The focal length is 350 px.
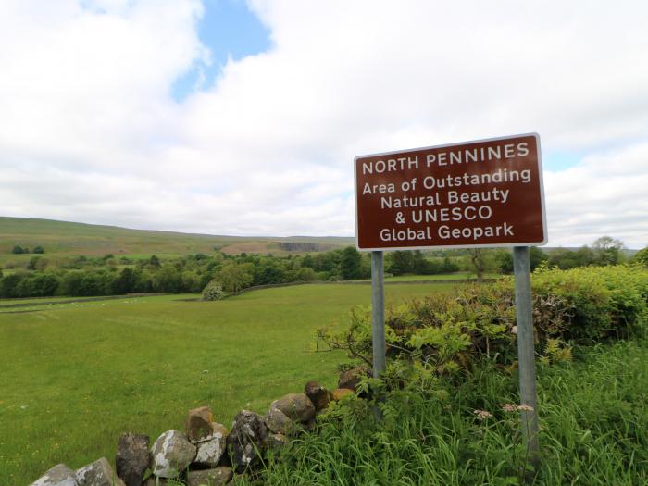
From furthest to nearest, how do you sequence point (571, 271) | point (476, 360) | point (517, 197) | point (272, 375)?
point (272, 375) > point (571, 271) > point (476, 360) > point (517, 197)

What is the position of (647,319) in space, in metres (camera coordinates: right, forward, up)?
(6.12, 6.61, -1.45)

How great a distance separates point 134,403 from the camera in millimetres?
8391

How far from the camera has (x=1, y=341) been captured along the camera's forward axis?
19.8 metres

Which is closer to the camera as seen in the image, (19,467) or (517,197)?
(517,197)

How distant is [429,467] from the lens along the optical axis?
9.01 ft

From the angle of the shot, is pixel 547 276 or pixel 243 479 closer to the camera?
pixel 243 479

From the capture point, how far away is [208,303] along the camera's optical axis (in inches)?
1731

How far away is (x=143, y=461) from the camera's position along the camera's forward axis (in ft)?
11.6

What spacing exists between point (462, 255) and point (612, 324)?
6178 cm

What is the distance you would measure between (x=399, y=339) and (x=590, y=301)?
12.7 ft

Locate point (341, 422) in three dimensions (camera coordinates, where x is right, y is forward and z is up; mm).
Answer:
(189, 3859, -1983)

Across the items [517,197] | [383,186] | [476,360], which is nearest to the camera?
[517,197]

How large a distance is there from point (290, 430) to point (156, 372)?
9.32m

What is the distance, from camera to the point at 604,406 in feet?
10.9

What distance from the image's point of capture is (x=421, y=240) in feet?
12.2

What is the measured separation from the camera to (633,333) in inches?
249

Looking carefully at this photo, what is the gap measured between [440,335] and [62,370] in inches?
548

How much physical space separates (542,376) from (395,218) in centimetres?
293

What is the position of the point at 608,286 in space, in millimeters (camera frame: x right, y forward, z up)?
(5574, 6844, -852)

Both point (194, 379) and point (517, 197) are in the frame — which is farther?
point (194, 379)

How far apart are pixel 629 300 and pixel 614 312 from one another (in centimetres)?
34

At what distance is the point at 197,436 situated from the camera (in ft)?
12.3
